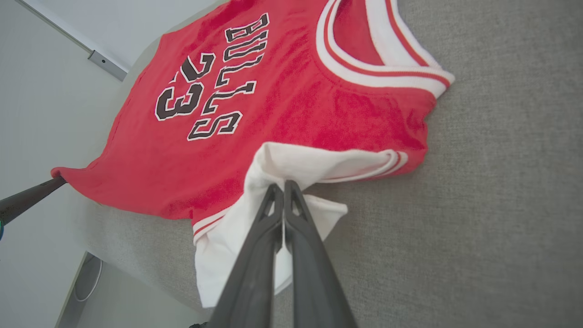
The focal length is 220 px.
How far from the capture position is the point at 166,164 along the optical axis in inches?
9.21

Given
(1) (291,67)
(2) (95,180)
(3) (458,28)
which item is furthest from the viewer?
(2) (95,180)

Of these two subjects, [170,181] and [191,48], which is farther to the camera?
[191,48]

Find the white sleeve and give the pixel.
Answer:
(314,166)

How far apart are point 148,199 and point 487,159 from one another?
0.274m

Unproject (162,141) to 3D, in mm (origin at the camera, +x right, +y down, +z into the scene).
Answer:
(-143, -25, 250)

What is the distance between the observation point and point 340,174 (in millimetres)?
115

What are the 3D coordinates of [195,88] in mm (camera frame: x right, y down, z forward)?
(-106, -86, 251)

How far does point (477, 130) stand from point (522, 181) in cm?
3.1

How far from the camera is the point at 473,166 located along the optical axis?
0.110m

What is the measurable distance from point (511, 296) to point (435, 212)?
1.79 inches

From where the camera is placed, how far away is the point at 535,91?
10.4 centimetres

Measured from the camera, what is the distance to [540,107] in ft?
0.333

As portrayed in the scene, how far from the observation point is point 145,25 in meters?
0.698

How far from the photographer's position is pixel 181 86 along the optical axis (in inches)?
10.60

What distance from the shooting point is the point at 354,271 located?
0.407 feet

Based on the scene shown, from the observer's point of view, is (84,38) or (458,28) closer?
(458,28)
